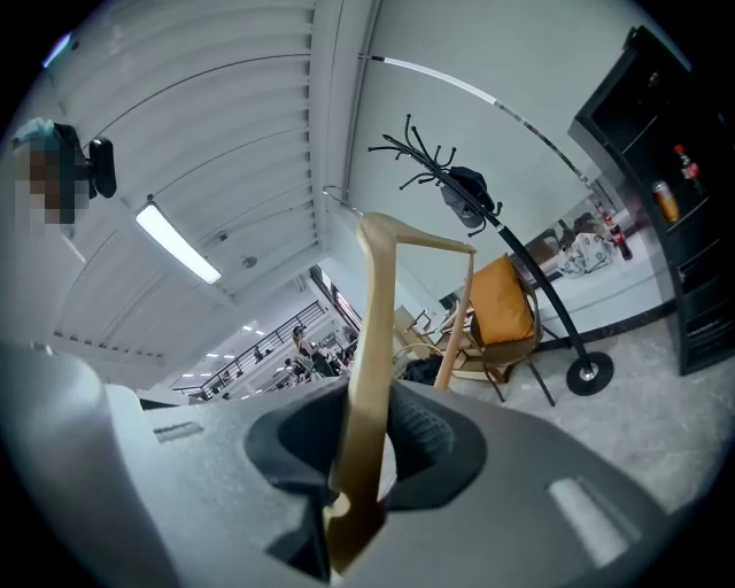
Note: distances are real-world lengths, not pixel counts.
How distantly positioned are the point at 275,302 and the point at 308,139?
433.9cm

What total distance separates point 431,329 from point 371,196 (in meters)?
1.579

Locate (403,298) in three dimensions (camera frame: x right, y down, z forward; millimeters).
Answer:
(444, 61, 2175)

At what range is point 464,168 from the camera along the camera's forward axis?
2.130 ft

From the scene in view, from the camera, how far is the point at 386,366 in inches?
3.80

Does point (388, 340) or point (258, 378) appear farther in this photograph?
point (258, 378)

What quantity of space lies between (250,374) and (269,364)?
2.977 ft

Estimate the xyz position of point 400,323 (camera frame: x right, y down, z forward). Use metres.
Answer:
(0.491, 0.470, 2.660)

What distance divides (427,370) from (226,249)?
261.6cm

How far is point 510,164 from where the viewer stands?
719mm

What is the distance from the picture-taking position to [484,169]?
0.861 m

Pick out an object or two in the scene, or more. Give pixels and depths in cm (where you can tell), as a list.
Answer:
- hanger (376, 343)
- coat stand (527, 260): 59.6 cm

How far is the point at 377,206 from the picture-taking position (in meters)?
1.874

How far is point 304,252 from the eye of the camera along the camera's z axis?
3.146m

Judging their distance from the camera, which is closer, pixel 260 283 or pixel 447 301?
pixel 447 301

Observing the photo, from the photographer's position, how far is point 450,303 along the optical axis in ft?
6.678

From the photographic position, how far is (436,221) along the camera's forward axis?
139.9 centimetres

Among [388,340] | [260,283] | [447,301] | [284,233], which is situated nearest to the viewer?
[388,340]
